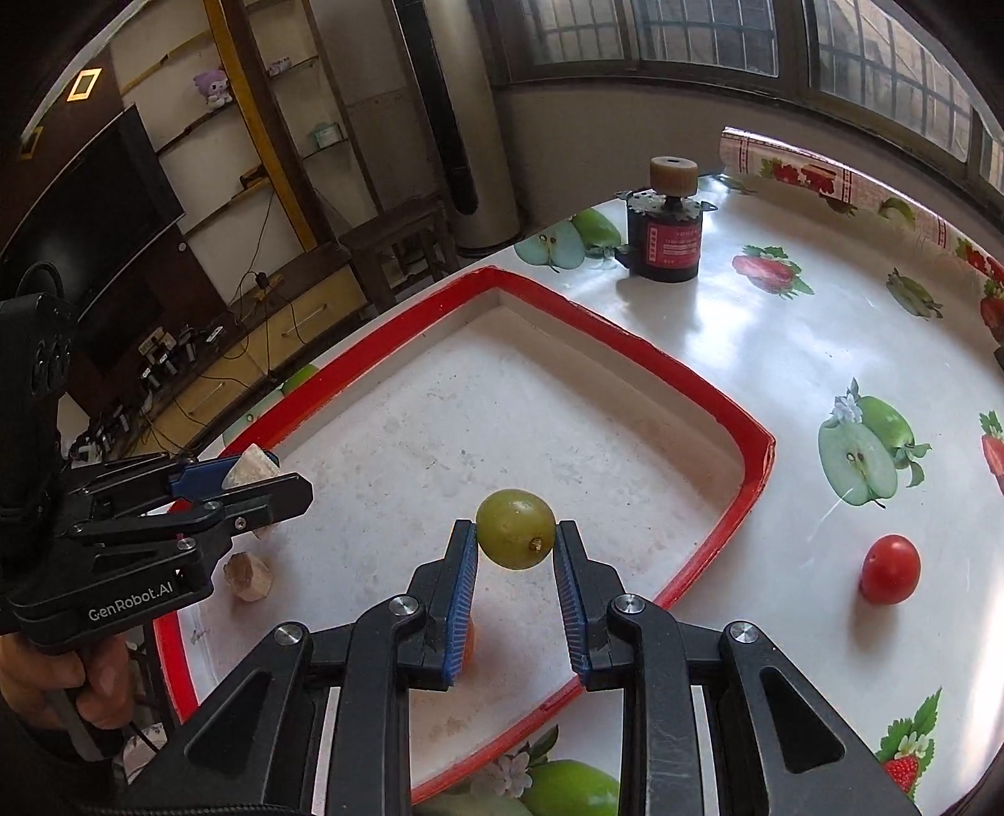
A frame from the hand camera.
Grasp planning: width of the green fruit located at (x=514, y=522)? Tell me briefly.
24mm or so.
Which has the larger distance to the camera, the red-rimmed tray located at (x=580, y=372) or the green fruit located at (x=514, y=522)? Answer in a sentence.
It would be the red-rimmed tray.
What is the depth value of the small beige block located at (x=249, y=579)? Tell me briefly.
Roughly 148mm from the viewpoint.
